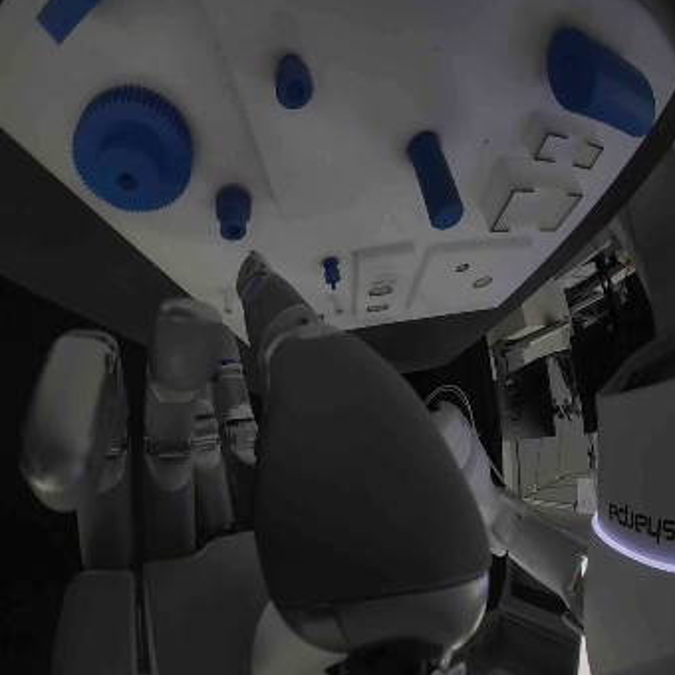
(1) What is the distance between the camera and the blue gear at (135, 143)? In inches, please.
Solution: 3.2 inches.
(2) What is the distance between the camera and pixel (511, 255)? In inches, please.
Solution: 9.4 inches.
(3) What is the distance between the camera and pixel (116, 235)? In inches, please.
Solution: 5.6 inches.
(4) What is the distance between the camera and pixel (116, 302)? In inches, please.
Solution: 8.2 inches.
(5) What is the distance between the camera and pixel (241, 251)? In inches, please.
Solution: 7.6 inches.
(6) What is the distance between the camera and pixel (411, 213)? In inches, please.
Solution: 7.5 inches.
